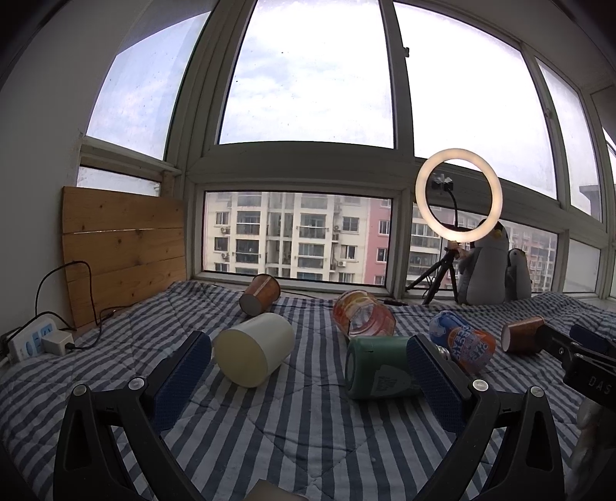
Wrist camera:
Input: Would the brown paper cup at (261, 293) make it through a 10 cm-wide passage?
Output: Yes
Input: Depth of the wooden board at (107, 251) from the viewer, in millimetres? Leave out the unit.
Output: 389
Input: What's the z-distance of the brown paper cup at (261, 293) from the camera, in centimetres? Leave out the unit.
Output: 47.9
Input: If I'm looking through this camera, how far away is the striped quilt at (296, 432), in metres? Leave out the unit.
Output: 0.181
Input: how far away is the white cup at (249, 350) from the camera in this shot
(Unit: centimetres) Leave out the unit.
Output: 23.9
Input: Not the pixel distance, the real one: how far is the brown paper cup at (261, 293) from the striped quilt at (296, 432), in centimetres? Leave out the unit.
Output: 32.3
